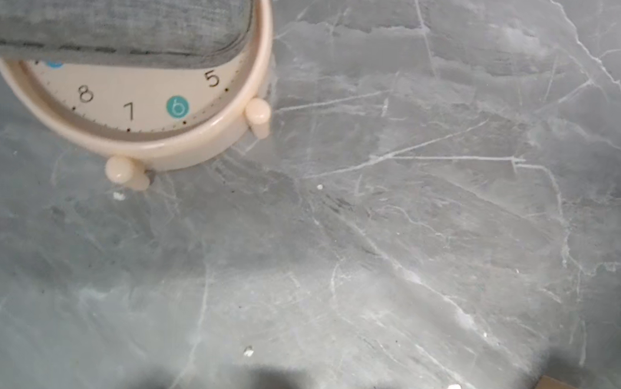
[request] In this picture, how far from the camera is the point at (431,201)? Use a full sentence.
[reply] The photo places the point at (431,201) at a depth of 23.1 centimeters.
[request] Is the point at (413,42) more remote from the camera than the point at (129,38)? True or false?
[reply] true
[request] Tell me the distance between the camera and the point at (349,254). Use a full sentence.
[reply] The point at (349,254) lies at roughly 22.3 centimeters from the camera.
